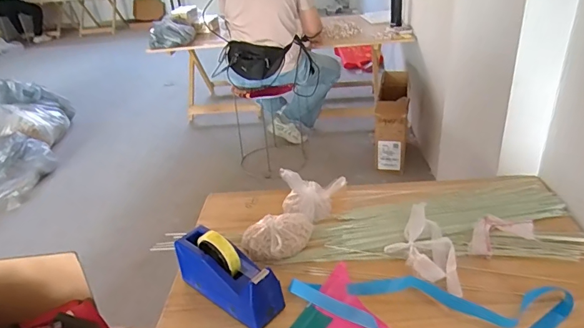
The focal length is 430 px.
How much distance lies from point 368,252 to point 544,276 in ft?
0.983

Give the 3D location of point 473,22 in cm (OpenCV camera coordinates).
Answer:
(45.3, -35.4, 107.1)

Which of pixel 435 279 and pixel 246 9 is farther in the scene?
pixel 246 9

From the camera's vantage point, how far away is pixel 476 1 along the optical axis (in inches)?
40.82

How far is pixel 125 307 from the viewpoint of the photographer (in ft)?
4.620

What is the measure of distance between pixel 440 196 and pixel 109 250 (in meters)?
1.376

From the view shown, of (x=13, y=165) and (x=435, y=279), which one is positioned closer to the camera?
(x=435, y=279)

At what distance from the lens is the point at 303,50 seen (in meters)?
1.996

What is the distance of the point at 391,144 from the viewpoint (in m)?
2.007

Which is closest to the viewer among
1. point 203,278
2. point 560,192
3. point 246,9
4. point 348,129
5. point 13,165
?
point 203,278

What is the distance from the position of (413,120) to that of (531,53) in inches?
60.91

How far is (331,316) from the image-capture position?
2.322 feet

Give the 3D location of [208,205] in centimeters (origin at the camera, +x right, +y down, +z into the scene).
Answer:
(-19.8, 9.8, 101.2)

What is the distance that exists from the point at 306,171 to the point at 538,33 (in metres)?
1.585

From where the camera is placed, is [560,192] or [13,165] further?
[13,165]

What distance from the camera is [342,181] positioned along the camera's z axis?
100.1 centimetres

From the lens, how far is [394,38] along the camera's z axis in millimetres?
2364

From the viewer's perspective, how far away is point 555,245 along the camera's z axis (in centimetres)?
79.7

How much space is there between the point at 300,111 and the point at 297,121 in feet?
0.193

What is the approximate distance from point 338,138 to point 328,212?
172.7cm

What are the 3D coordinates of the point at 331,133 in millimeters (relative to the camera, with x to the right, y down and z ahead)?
(238, -187, 2593)

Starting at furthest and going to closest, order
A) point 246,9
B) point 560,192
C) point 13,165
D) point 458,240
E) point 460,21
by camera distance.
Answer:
point 13,165
point 246,9
point 460,21
point 560,192
point 458,240

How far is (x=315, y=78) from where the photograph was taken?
84.00 inches
